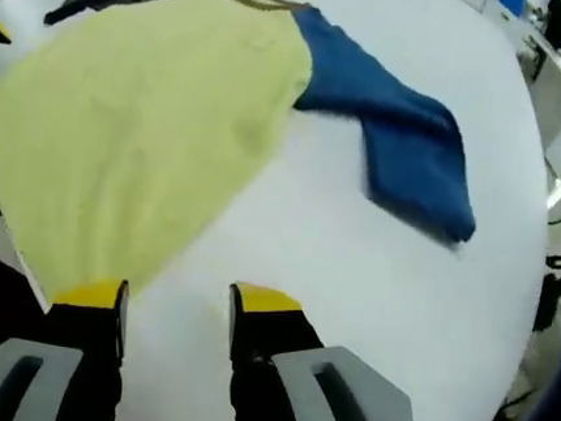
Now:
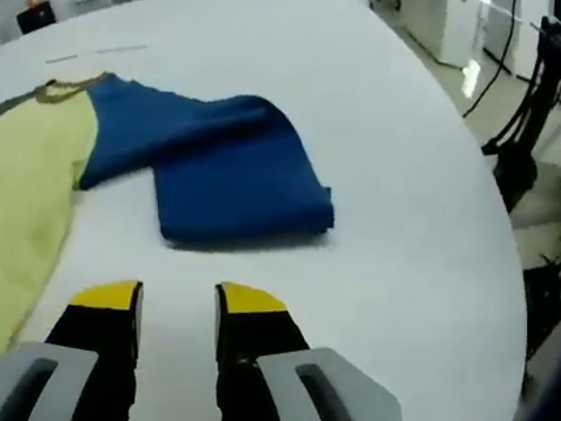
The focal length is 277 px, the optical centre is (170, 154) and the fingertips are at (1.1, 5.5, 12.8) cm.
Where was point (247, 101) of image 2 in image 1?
[439, 107]
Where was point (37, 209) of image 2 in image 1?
[246, 105]
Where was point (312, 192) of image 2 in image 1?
[465, 208]
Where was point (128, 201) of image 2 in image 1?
[336, 141]
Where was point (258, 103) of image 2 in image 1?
[446, 115]
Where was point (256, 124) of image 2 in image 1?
[442, 131]
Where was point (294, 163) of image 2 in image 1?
[459, 179]
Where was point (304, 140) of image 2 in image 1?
[464, 164]
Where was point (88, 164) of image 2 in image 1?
[307, 88]
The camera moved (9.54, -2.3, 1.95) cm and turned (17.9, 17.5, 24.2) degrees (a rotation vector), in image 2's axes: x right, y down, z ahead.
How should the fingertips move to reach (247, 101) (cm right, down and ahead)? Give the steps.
Match in image 1: (439, 107)
Lens distortion: too large to triangulate
Depth by eye ≈ 22.8 cm
Right of the camera ≈ 6.6 cm
Down from the camera ≈ -4.6 cm
Offset = (right, down, depth) - fingertips = (6.6, -4.6, 22.8) - (1.1, 5.5, 12.8) = (5.5, -10.1, 10.0) cm
Is that point where the fingertips would close? no
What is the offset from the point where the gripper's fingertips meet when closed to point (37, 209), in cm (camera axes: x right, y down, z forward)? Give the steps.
Match in image 1: (246, 105)
Lens distortion: too large to triangulate
Depth by eye ≈ 20.3 cm
Right of the camera ≈ -10.7 cm
Down from the camera ≈ 4.4 cm
Offset = (right, down, depth) - fingertips = (-10.7, 4.4, 20.3) - (1.1, 5.5, 12.8) = (-11.8, -1.1, 7.5) cm
Is that point where the fingertips would close? no
